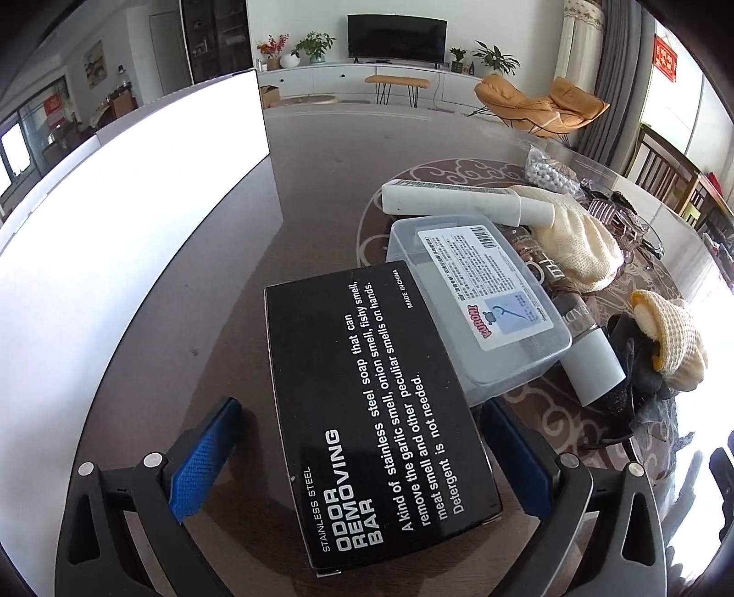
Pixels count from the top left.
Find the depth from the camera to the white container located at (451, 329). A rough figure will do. 0.10 meters
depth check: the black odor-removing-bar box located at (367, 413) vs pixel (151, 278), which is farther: Pixel (151, 278)
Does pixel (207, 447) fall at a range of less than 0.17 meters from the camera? Yep
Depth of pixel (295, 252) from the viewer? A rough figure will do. 0.16 meters
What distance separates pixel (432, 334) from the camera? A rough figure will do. 0.09 meters
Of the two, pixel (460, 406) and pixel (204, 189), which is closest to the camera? Pixel (460, 406)
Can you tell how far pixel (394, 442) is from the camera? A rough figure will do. 0.07 meters
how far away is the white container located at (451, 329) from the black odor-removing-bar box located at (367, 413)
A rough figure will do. 0.04 meters
